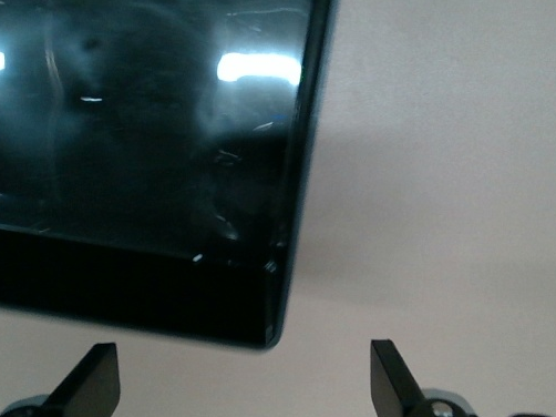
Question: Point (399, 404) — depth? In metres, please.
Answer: 0.116m.

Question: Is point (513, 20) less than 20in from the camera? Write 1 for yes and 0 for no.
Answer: 1

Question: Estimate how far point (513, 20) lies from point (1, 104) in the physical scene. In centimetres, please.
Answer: 38.3cm.

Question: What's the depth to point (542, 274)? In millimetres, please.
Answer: 341mm.

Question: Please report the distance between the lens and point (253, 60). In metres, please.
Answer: 0.310m.

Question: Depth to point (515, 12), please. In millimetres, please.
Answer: 295mm.

